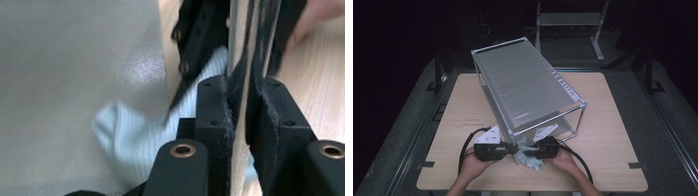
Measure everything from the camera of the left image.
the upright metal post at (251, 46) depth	75 millimeters
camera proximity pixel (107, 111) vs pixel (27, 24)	pixel (107, 111)
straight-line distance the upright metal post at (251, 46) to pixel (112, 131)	131 millimeters
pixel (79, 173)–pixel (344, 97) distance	206 millimeters
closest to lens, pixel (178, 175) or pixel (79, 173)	pixel (178, 175)
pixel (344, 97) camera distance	234 millimeters
